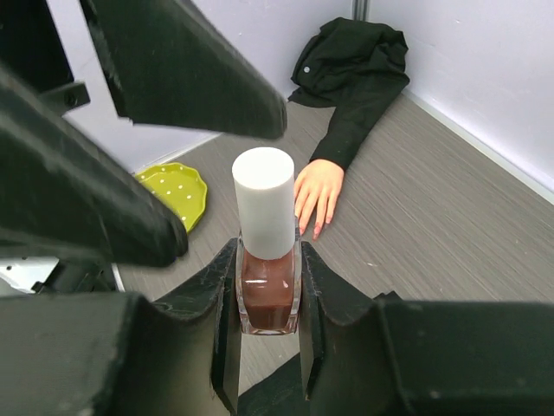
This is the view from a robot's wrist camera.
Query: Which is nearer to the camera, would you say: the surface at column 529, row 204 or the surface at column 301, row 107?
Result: surface at column 529, row 204
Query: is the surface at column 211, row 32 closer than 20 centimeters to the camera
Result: yes
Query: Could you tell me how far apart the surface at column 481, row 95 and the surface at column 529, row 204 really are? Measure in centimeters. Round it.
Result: 22
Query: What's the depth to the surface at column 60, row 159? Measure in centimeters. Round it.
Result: 6
